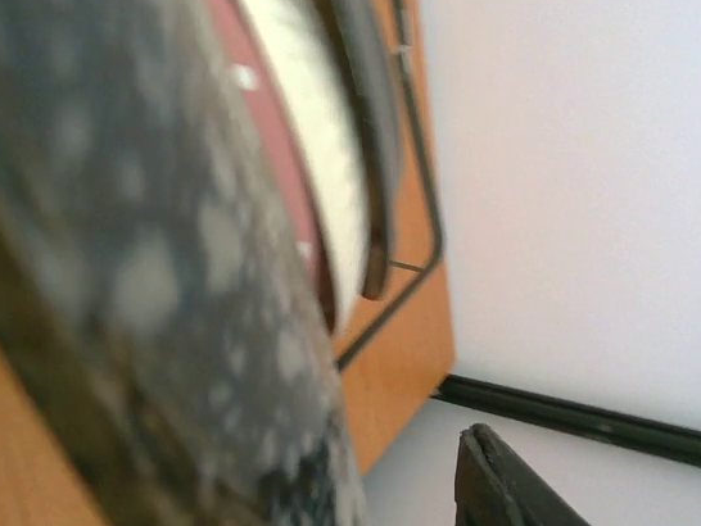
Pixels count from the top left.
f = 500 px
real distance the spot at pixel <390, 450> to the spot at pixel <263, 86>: 572 mm
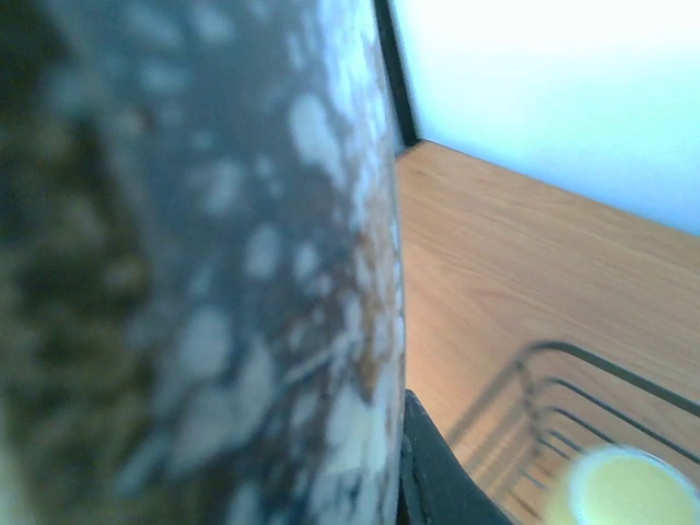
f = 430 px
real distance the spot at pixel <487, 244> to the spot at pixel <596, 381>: 208 mm
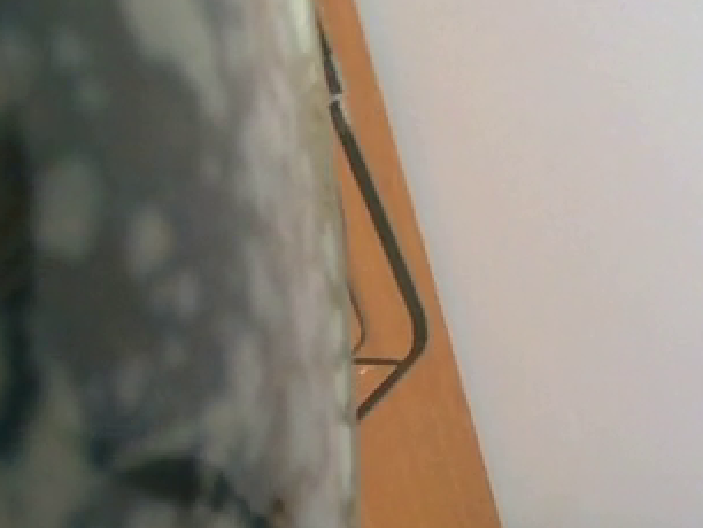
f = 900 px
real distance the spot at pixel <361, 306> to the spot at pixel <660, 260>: 214 mm
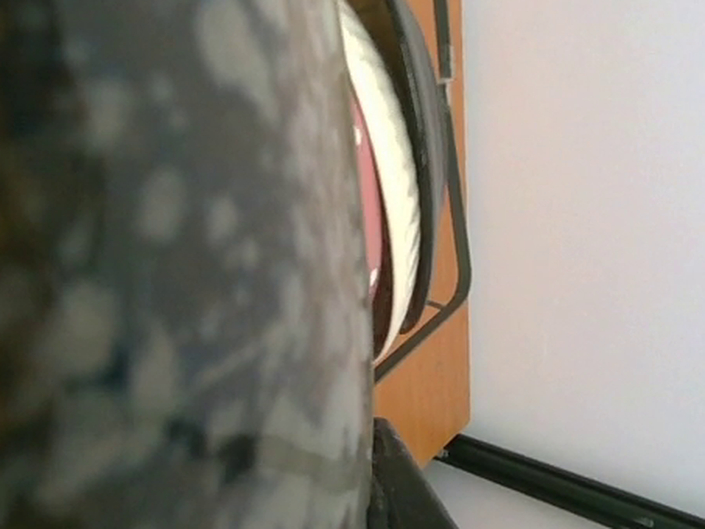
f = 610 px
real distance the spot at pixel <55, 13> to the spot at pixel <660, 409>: 664 mm
